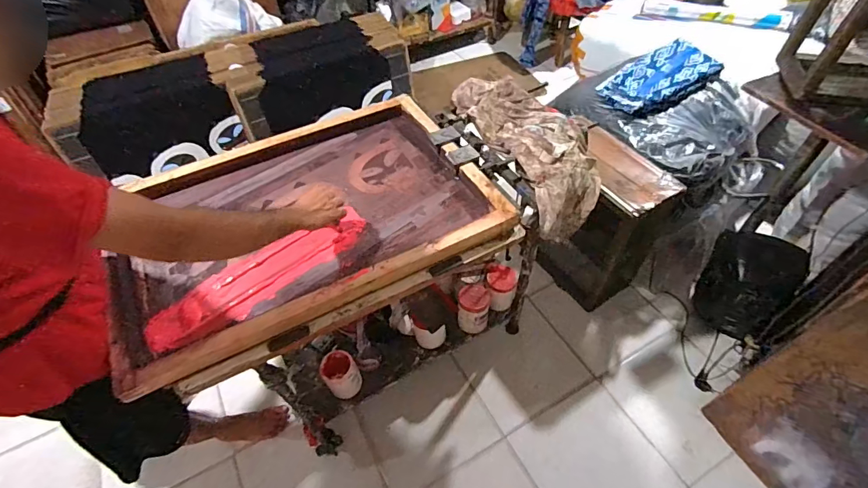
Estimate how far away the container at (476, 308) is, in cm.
142.4
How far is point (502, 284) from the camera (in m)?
1.429
